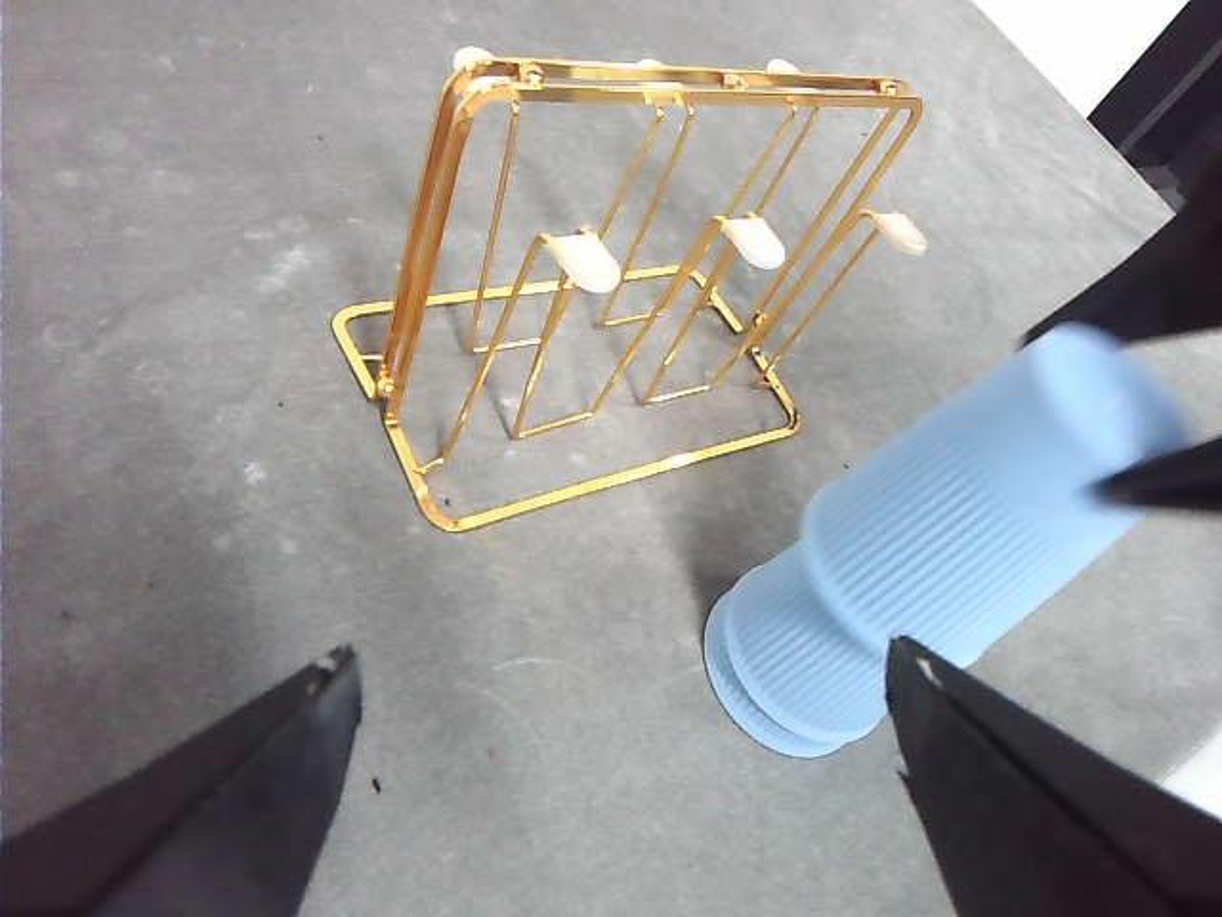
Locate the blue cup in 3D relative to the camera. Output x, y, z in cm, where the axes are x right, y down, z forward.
(9.7, 2.6, 26.7)
